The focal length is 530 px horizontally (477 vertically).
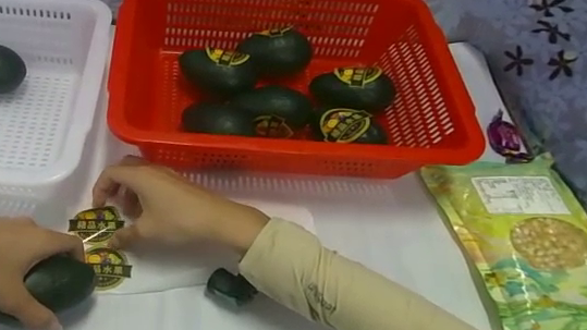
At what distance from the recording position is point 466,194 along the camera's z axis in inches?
23.39

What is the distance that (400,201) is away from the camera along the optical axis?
1.987 ft

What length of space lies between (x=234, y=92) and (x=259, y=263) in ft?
0.800

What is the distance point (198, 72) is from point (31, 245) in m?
0.299

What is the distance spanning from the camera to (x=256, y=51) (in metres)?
0.622

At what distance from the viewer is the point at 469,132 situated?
21.23 inches

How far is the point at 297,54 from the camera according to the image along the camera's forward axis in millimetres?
628

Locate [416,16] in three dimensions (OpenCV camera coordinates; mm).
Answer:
(137, -189, 645)

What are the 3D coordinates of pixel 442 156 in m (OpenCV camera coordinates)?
(0.131, -0.010, 0.531)

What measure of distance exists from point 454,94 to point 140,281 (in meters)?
0.365

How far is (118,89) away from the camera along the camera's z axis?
18.32 inches

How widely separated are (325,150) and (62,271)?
0.252 meters

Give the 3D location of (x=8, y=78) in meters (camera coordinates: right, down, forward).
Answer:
(-0.315, -0.106, 0.532)

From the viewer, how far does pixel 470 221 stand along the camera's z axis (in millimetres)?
587

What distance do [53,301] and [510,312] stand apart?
0.392 m

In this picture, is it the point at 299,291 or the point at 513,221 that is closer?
the point at 299,291

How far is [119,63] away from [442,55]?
13.29 inches

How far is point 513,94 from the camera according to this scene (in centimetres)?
75.1

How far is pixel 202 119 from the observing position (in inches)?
21.12
